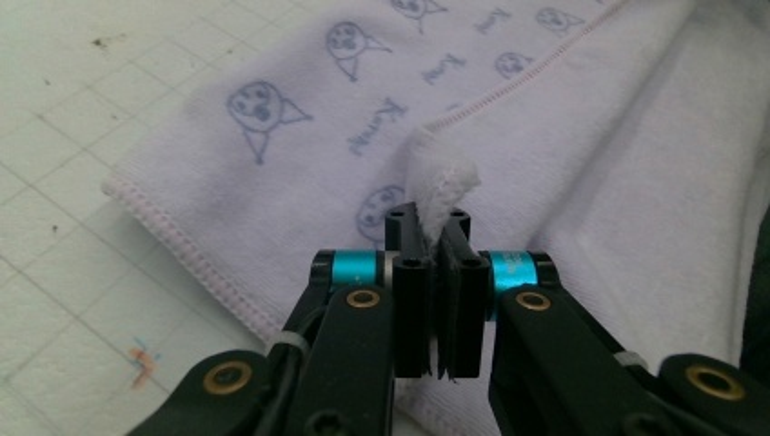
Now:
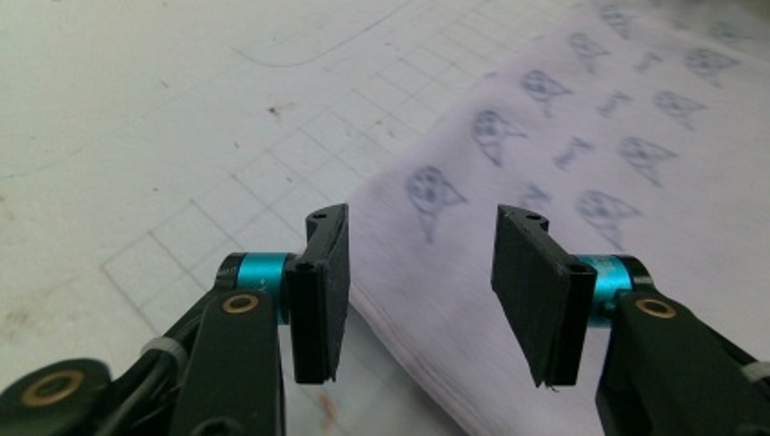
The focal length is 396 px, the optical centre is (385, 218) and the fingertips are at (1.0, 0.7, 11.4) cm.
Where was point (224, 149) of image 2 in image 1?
[29, 87]
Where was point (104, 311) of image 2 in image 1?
out of view
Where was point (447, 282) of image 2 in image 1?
[279, 203]
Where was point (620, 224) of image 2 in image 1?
[484, 137]
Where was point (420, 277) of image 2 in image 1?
[242, 198]
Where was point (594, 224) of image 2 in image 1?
[457, 137]
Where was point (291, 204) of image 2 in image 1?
[114, 143]
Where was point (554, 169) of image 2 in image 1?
[419, 84]
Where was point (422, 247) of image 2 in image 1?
[247, 168]
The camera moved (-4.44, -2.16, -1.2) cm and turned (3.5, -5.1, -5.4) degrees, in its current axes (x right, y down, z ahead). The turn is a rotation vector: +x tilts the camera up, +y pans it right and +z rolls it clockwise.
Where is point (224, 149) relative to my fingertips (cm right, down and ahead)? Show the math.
Same point in image 1: (29, 87)
Lens distortion: small
Without the rotation = (29, 87) rotated by (-3.5, 5.1, 5.4) degrees = (105, 93)
Shift in x = 105 - 224 = -119 px
Pixels from centre = 105 - 385 = -280 px
Depth = (focal length * move right - pixels from centre * move ahead) / shift = (396 * (-4.44) - (-280) * (-1.2)) / (-119) = (-1758.24 - 336) / (-119) = -2094.24 / (-119) = 17.6 cm
Right of the camera = (x - centre x) * depth / focal length = (224 - 385) * 17.6 / 396 = -7.2 cm
Down from the camera = (y - centre y) * depth / focal length = (149 - 218) * 17.6 / 396 = -3.1 cm
From the fingertips = (right, down, depth) - fingertips = (-7.2, -3.1, 17.6) - (1.0, 0.7, 11.4) = (-8.2, -3.8, 6.2) cm
Between the fingers? no
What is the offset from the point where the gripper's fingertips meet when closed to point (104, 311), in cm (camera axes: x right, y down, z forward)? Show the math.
Same point in image 1: out of view, so can't triangulate
Depth ≈ 13.4 cm
Right of the camera = (x - centre x) * depth / focal length = (104 - 385) * 13.4 / 396 = -9.5 cm
Down from the camera = (y - centre y) * depth / focal length = (311 - 218) * 13.4 / 396 = 3.1 cm
From the fingertips = (right, down, depth) - fingertips = (-9.5, 3.1, 13.4) - (1.0, 0.7, 11.4) = (-10.5, 2.4, 2.0) cm
Between the fingers? no
